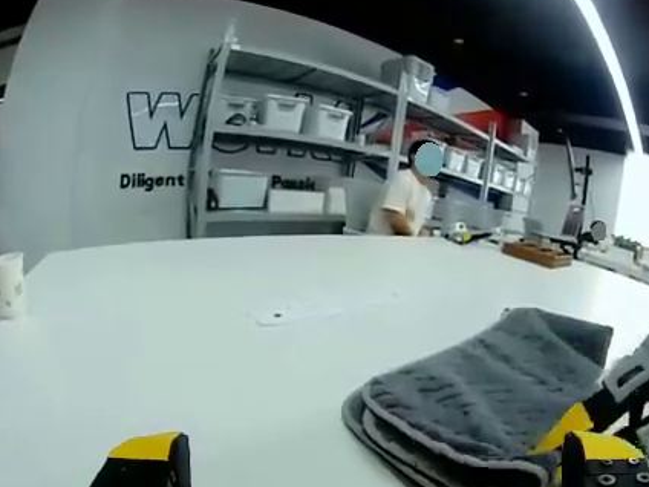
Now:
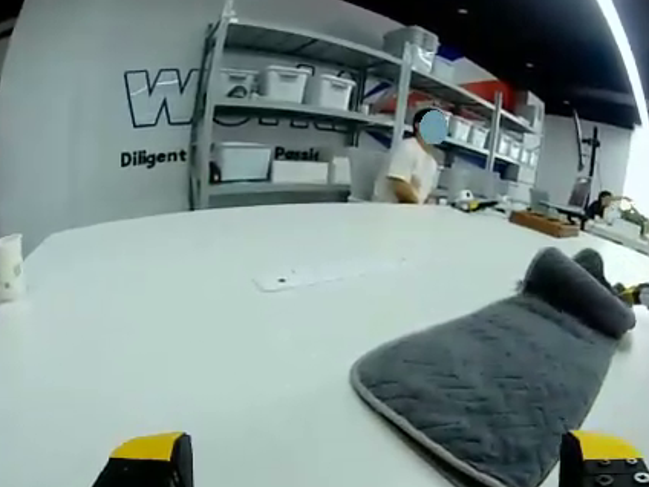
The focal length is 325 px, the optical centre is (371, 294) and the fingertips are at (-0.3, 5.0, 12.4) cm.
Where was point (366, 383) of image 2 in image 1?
[358, 414]
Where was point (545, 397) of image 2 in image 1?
[536, 418]
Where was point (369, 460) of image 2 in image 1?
[361, 486]
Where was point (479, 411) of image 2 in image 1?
[473, 430]
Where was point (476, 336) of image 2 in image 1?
[469, 361]
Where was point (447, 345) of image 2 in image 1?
[441, 371]
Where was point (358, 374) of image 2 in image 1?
[350, 409]
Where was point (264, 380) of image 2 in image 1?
[260, 410]
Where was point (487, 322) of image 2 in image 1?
[479, 349]
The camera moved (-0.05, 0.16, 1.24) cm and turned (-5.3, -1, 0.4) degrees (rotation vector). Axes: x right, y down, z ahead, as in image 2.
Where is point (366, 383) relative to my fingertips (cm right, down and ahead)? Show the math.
Match in image 1: (358, 414)
Lens distortion: small
With the camera's turn undone = (358, 414) rotated by (5.3, 1, -0.4) degrees = (365, 381)
Disparity in y = 381 - 383 = -2 px, too small to triangulate
Depth by eye: about 23.5 cm
Right of the camera: about -0.4 cm
Down from the camera: about 6.6 cm
Offset = (right, down, depth) - fingertips = (-0.4, 6.6, 23.5) - (-0.3, 5.0, 12.4) = (-0.1, 1.6, 11.1) cm
Between the fingers? no
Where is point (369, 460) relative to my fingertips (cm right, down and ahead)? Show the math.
Match in image 1: (361, 486)
Lens distortion: too large to triangulate
Depth by eye: about 17.9 cm
Right of the camera: about -0.1 cm
Down from the camera: about 10.0 cm
Offset = (right, down, depth) - fingertips = (-0.1, 10.0, 17.9) - (-0.3, 5.0, 12.4) = (0.2, 5.0, 5.5) cm
Between the fingers? no
